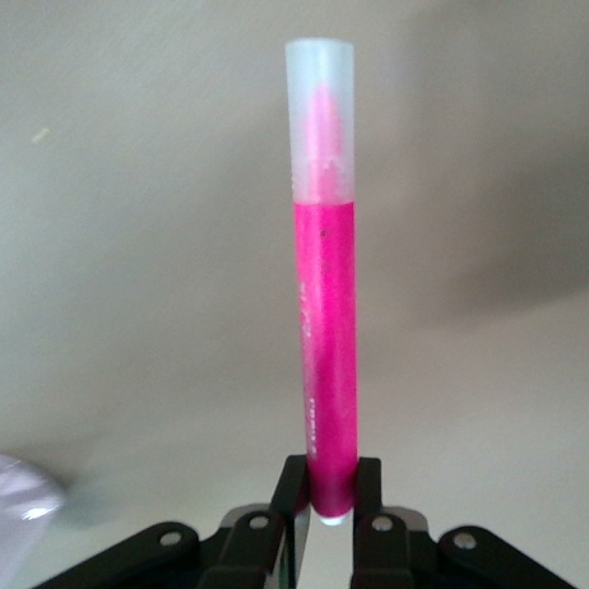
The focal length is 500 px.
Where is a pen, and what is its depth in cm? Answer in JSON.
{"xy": [325, 370], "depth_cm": 13.0}
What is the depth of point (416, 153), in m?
0.196
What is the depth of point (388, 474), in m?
0.322
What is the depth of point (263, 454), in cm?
32.7
